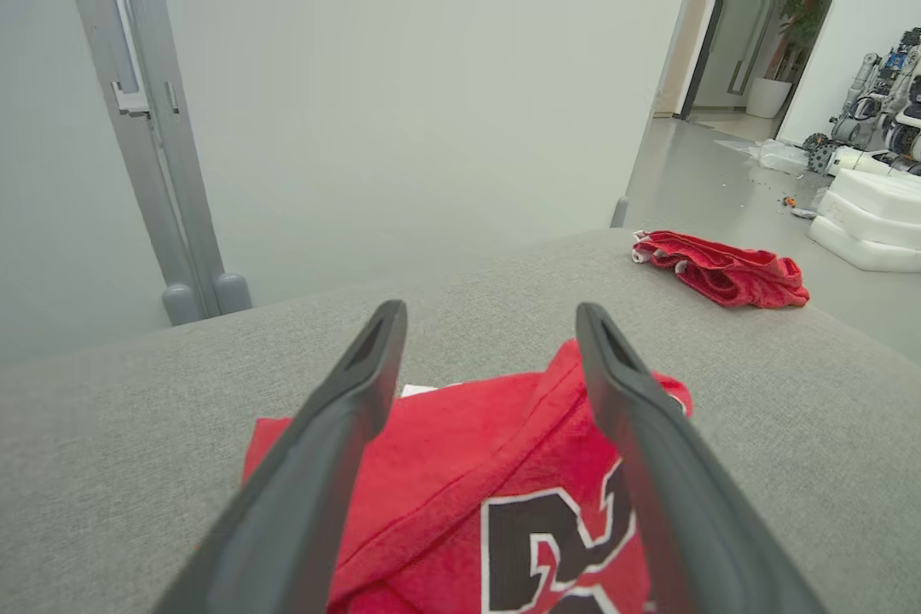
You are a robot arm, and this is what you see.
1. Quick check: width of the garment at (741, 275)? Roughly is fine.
About 6 centimetres.
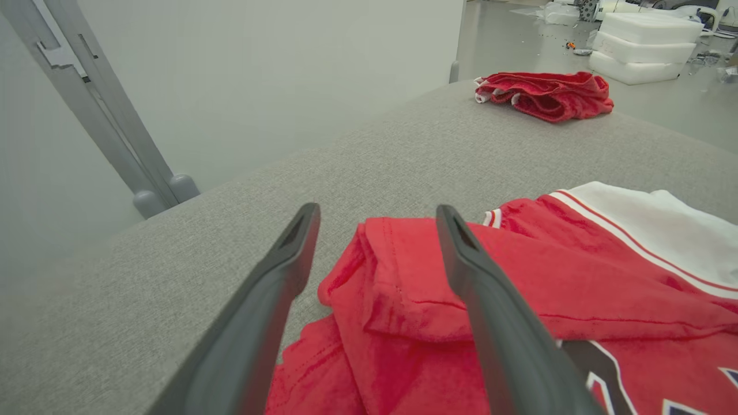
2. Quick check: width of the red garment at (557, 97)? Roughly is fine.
About 6 centimetres.
